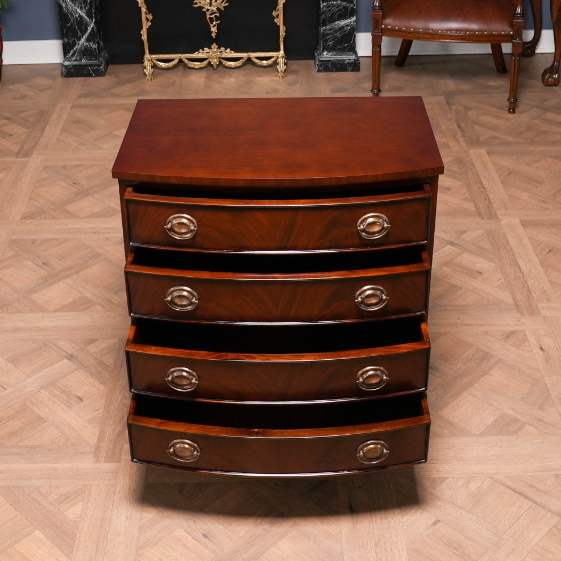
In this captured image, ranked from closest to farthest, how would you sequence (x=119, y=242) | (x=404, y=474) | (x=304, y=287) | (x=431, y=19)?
(x=304, y=287), (x=404, y=474), (x=119, y=242), (x=431, y=19)

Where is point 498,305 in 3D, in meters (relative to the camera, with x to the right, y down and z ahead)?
(0.69, 0.08, 2.58)

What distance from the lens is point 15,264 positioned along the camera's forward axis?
2.81 meters

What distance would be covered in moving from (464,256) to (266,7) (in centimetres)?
216

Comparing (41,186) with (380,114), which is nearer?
(380,114)

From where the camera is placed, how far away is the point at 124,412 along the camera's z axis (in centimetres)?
219

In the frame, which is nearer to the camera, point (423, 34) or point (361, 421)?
point (361, 421)

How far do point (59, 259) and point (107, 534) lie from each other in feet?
3.99

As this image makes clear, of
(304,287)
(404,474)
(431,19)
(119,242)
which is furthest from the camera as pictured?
(431,19)

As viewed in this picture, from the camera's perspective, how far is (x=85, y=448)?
6.87 ft

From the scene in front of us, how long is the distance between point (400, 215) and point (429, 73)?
286 cm

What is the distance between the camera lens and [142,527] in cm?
189

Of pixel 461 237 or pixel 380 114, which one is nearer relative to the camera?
pixel 380 114

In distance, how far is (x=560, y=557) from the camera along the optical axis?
1796 millimetres

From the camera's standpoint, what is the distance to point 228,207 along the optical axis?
5.39ft

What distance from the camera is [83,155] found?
352cm

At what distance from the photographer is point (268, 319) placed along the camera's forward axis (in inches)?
68.9

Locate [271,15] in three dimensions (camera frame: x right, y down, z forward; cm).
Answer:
(-5, -141, 437)

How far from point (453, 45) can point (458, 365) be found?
2.72 meters

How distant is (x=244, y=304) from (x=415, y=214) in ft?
1.31

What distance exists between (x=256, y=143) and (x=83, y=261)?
3.99 feet

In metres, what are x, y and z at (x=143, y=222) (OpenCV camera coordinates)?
(-0.28, -0.12, 1.69)

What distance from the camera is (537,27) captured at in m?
4.39
